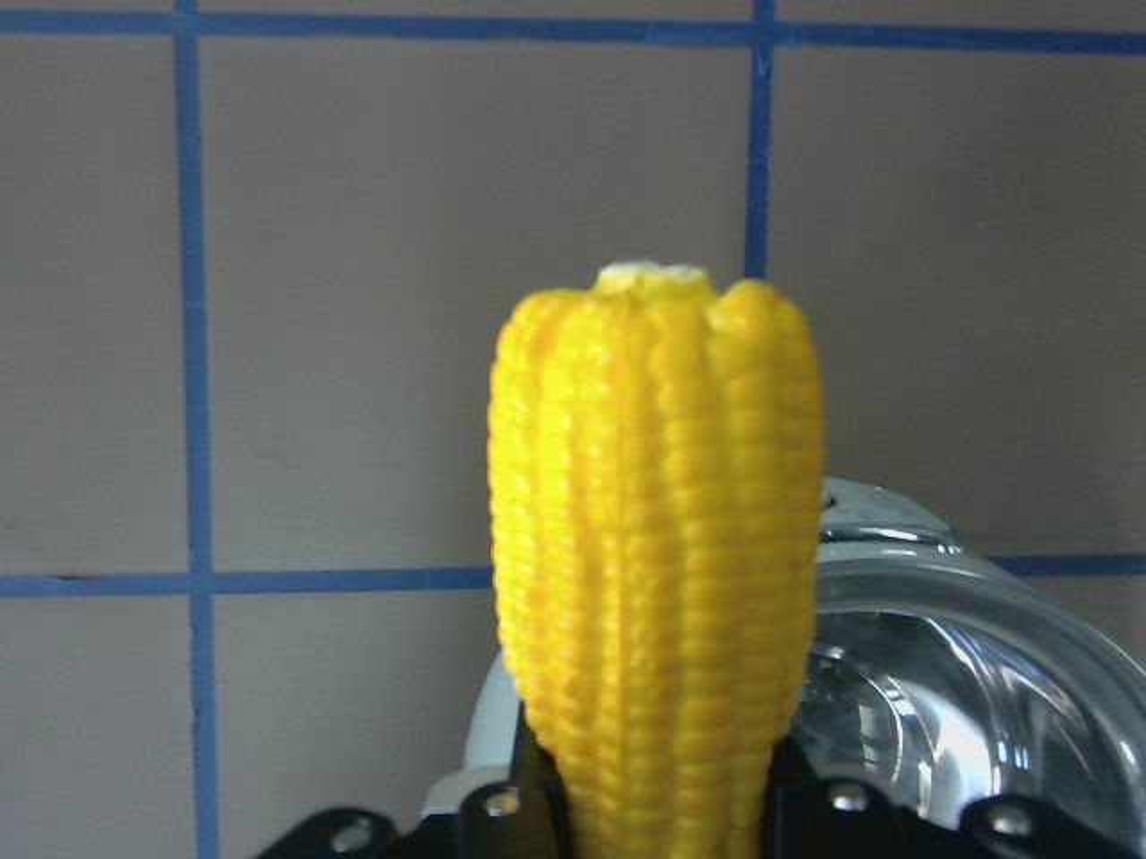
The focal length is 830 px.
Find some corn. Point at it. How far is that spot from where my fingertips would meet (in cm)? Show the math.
Where the fingertips would meet: pixel (641, 729), depth ~ 16.0 cm
Corn: pixel (658, 419), depth ~ 11.2 cm
Ahead = object depth - fingertip depth = 11.2 - 16.0 = -4.8 cm
Right of the fingertips ~ -0.1 cm
Down from the fingertips ~ -6.0 cm
Total distance = sqrt(ahead**2 + right**2 + down**2) = sqrt((-4.8)**2 + (-0.1)**2 + (-6.0)**2) = 7.7 cm
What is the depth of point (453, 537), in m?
0.368
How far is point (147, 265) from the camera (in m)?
0.353
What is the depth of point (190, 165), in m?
0.350
